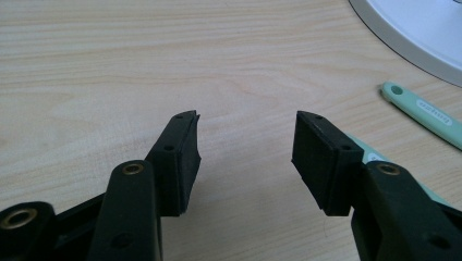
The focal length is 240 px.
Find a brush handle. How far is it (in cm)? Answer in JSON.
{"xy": [435, 120], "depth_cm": 15.1}
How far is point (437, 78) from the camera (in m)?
0.181
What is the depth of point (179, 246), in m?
0.105
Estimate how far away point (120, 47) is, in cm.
14.9
